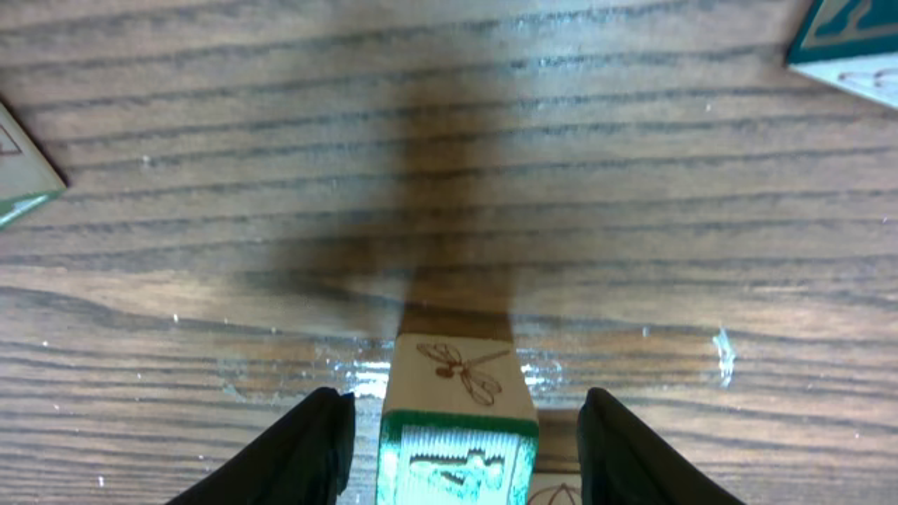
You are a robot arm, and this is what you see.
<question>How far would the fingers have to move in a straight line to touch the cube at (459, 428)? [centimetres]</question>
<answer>0.7 cm.</answer>
